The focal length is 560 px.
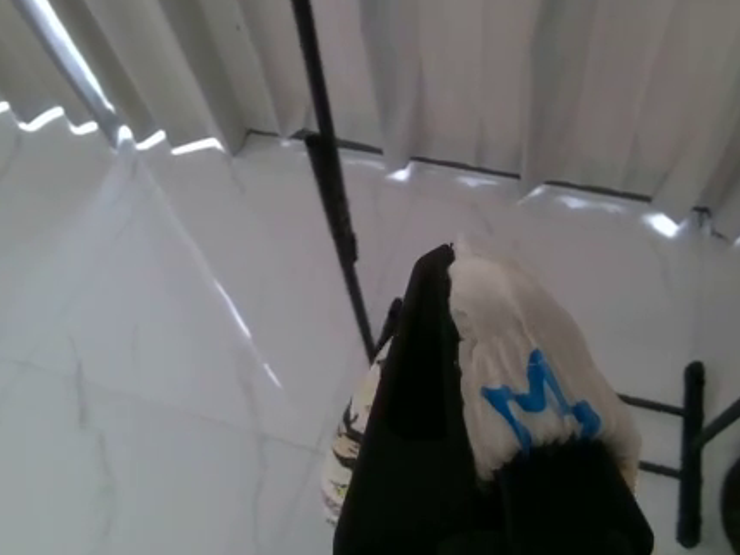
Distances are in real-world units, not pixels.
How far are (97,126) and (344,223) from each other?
1316 millimetres

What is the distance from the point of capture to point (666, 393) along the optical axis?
1.24 m

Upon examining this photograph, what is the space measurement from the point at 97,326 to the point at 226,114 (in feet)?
2.36

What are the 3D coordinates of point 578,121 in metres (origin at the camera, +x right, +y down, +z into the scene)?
(0.550, -0.410, 1.426)

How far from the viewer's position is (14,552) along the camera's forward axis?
1213mm

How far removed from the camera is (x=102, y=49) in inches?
61.67

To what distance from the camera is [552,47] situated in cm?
126.4

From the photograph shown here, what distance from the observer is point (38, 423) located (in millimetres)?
1372

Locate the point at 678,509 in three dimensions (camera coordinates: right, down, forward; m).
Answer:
(0.638, 0.480, 1.100)

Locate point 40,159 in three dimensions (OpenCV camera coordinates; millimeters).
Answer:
(-1064, -384, 1868)

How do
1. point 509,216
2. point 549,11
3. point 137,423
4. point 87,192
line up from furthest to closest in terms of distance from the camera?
point 87,192
point 509,216
point 137,423
point 549,11

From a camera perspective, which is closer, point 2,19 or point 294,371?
point 294,371

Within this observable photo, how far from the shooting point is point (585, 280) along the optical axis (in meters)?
1.42

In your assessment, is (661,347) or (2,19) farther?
(2,19)

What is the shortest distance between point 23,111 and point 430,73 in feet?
4.60

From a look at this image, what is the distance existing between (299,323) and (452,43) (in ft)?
2.64

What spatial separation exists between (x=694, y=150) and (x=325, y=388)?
3.556 feet

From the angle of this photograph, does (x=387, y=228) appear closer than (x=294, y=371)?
No

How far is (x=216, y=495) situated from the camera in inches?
48.65

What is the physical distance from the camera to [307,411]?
1.32 m

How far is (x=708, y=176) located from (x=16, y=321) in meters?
1.84

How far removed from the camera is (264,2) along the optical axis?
1439 millimetres

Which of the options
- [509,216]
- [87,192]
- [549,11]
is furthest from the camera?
[87,192]
